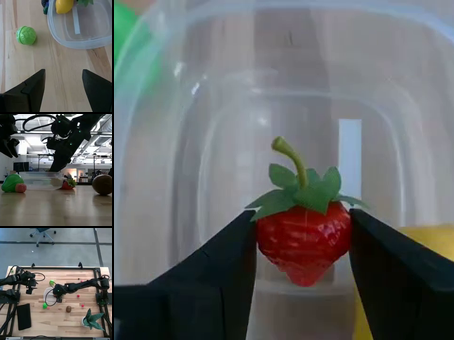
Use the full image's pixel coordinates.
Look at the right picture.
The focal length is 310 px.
In this picture, how far from the camera is the red toy strawberry at (301,231)?
A. 9.2cm
B. 19.2cm
Answer: A
In this picture, how far from the camera is the point at (371,315)?
A. 38.5cm
B. 18.0cm
C. 8.4cm
D. 82.3cm
Answer: C
In this picture, how far from the camera is the point at (268,157)?
A. 173.1cm
B. 36.6cm
C. 16.8cm
D. 79.6cm
Answer: C
In this picture, how far from the camera is the yellow lemon at (447,244)?
A. 11.4cm
B. 7.4cm
C. 17.3cm
Answer: A
In this picture, how far from the camera is the point at (415,254)?
A. 11.1cm
B. 4.6cm
C. 7.2cm
D. 17.2cm
Answer: C
